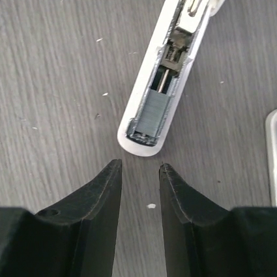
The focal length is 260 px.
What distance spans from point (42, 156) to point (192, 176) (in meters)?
0.100

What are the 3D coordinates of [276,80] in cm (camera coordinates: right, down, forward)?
(9.5, -4.0, 17.2)

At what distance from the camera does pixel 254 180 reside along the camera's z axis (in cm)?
17.6

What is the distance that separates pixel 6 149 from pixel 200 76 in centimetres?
13.5

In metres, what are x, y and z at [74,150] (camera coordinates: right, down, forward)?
(-0.041, 0.008, 0.166)

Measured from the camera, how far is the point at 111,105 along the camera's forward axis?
0.544 feet

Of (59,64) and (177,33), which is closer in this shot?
(177,33)

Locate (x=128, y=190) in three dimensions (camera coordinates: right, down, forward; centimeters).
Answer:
(-0.6, 3.5, 17.0)

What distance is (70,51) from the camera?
161 millimetres

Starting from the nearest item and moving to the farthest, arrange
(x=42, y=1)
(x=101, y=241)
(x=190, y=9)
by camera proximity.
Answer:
(x=101, y=241)
(x=190, y=9)
(x=42, y=1)

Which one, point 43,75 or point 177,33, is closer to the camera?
point 177,33

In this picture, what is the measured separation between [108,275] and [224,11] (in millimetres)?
167

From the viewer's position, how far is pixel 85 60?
16.2cm

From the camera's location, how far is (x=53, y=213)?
74 mm

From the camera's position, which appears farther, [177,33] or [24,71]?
[24,71]

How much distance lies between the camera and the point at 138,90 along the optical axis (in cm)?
15.0

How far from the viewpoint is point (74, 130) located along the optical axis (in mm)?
165

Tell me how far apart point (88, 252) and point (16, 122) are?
0.124 metres

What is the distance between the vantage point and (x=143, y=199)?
0.563ft

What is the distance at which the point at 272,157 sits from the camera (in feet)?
0.550

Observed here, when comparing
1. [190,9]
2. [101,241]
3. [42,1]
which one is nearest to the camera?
[101,241]

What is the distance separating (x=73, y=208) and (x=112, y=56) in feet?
0.366
